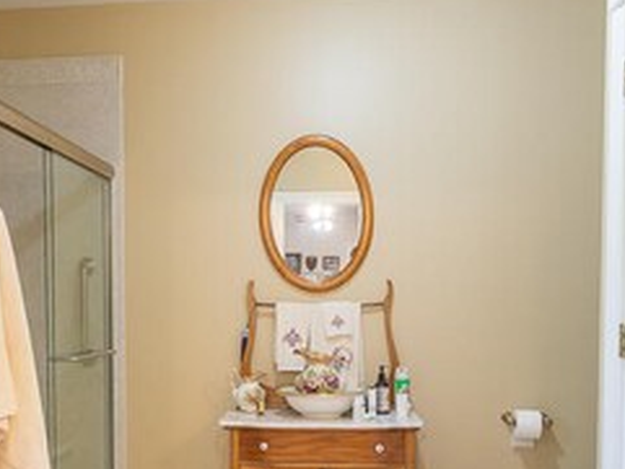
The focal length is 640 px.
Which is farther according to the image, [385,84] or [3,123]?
[385,84]

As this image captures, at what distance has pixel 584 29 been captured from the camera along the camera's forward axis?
128 inches

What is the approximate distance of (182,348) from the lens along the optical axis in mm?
3137

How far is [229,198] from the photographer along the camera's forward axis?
126 inches

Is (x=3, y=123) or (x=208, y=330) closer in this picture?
(x=3, y=123)

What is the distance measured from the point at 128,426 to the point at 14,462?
1.36 metres

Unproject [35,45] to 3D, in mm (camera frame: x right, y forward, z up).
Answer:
(-1420, 3359, 926)

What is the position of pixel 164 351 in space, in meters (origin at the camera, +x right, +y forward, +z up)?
(-0.75, 3.14, -0.60)

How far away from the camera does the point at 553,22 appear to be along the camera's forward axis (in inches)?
128

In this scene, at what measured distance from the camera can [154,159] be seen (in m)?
3.25

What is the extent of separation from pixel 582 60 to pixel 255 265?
178cm

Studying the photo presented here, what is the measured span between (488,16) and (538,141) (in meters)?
0.62

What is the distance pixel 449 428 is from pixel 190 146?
73.6 inches

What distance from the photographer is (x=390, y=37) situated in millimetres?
3267

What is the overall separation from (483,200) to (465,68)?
0.62 metres

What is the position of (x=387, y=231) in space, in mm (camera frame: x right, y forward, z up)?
(348, 3167, -16)

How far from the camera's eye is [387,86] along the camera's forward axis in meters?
3.24

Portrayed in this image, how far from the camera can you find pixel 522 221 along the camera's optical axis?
3147mm

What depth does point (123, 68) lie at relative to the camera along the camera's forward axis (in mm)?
3311

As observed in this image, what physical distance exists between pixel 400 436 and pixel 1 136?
2020 mm
